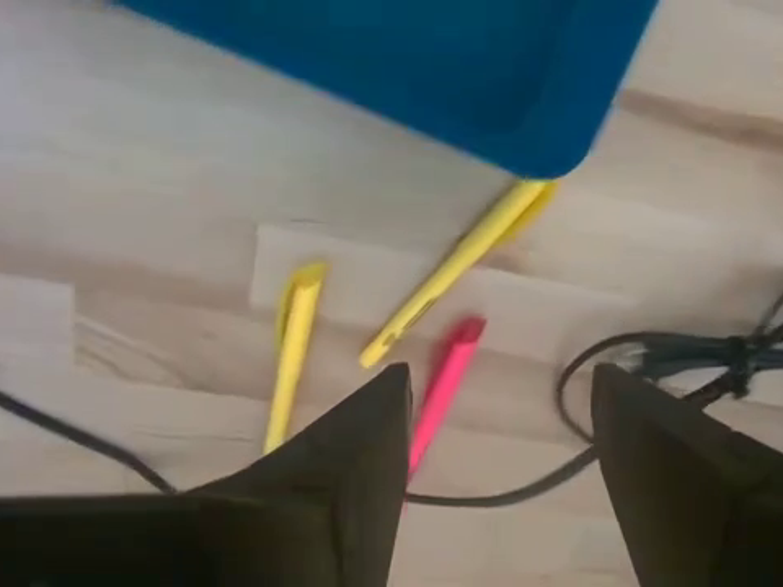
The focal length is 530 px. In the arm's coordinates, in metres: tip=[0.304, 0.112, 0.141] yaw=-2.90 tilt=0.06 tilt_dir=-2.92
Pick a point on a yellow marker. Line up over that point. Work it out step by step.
Yellow marker: pixel (460, 268)
Going straight down, the gripper lands at: (457, 224)
Gap right in the image ≈ 0.001 m
Gap up in the image ≈ -0.019 m
Image right, in the arm's axes = (cos(yaw), sin(yaw)) = (cos(-2.90), sin(-2.90)) = (-0.971, -0.239)
Image up, in the arm's axes = (-sin(yaw), cos(yaw)) = (0.239, -0.971)
Move = gap right × image right + gap up × image up = 0.001 × (-0.971, -0.239) + (-0.019) × (0.239, -0.971) = (-0.006, 0.018) m
New position = tip + move = (0.304, 0.112) + (-0.006, 0.018) = (0.298, 0.130) m
Length of the move = √((-0.006)² + 0.018²) = 0.019 m
Lined up to begin with (within 0.02 m)? 0.019 < 0.02, so yes
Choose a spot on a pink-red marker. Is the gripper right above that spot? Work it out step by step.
Pink-red marker: pixel (434, 388)
Going straight down, the gripper lands at: (457, 224)
Gap right in the image ≈ -0.013 m
Gap up in the image ≈ -0.082 m
Image right, in the arm's axes = (cos(yaw), sin(yaw)) = (cos(-2.90), sin(-2.90)) = (-0.971, -0.239)
Image up, in the arm's axes = (-sin(yaw), cos(yaw)) = (0.239, -0.971)
Move = gap right × image right + gap up × image up = -0.013 × (-0.971, -0.239) + (-0.082) × (0.239, -0.971) = (-0.007, 0.083) m
New position = tip + move = (0.304, 0.112) + (-0.007, 0.083) = (0.297, 0.195) m
Length of the move = √((-0.007)² + 0.083²) = 0.083 m
Lined up (within 0.02 m)? 0.083 ≥ 0.02, so no
